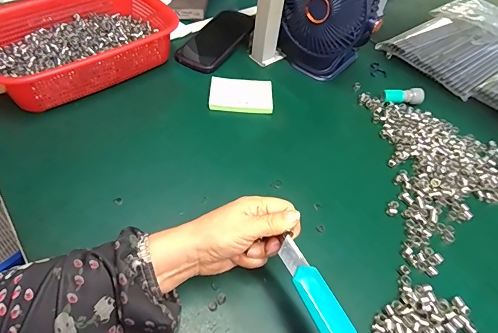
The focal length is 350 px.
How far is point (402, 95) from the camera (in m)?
0.55
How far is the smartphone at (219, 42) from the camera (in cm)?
62.5
